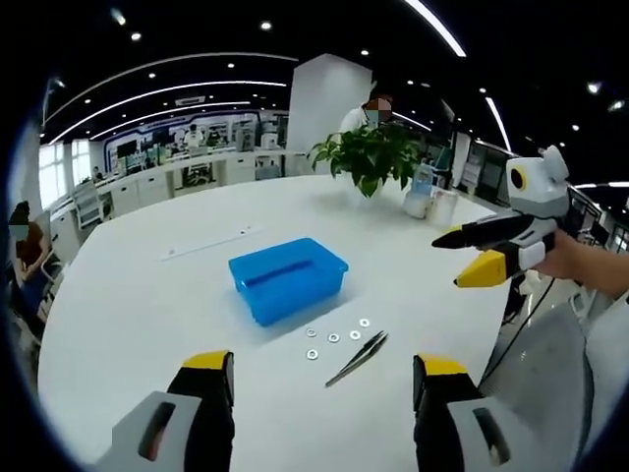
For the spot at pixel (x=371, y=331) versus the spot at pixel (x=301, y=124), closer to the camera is the spot at pixel (x=371, y=331).
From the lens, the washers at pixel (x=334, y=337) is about 0.278 m away.
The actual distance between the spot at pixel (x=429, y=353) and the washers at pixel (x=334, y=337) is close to 0.148 m.
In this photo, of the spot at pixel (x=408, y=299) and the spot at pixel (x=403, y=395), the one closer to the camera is the spot at pixel (x=403, y=395).
